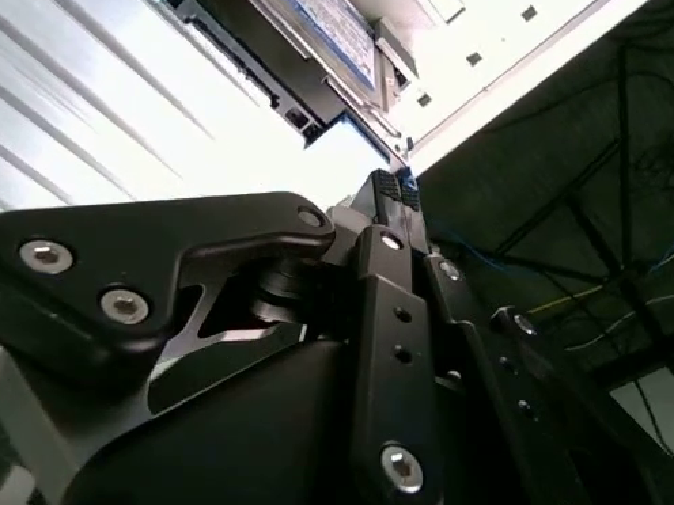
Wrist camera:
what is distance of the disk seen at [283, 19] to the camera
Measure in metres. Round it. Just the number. 0.18
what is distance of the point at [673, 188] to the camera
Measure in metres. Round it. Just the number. 1.29
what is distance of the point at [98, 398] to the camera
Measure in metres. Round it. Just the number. 0.07
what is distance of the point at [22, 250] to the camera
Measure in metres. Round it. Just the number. 0.07
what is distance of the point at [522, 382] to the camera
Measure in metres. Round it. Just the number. 0.09
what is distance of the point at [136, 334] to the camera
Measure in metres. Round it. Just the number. 0.07
